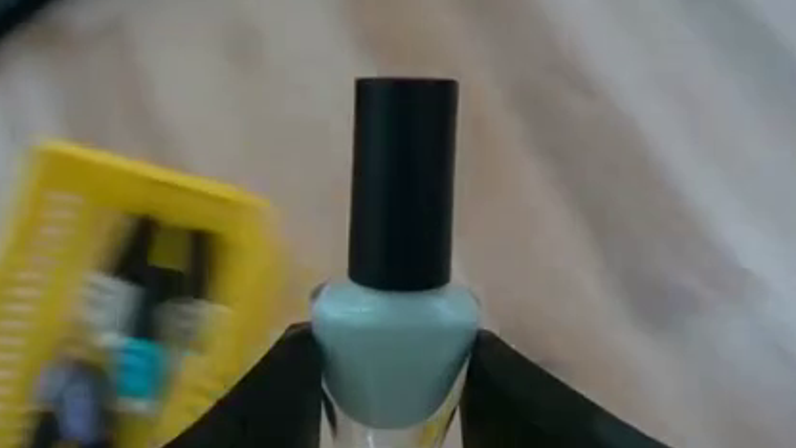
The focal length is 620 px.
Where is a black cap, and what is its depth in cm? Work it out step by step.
Position in the image: (404, 179)
Endpoints: (398, 290), (406, 80)
Span in pixels = √((406 − 398)² + (290 − 80)²) = 210 px
Real span ≈ 3.0 cm
Distance = focal length × real span / span in pixels = 620 × 3.0 / 210 = 8.9 cm
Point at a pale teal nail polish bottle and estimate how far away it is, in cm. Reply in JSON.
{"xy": [389, 360], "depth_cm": 9.3}
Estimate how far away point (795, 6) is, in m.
0.205
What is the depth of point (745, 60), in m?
0.208
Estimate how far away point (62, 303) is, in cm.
25.9
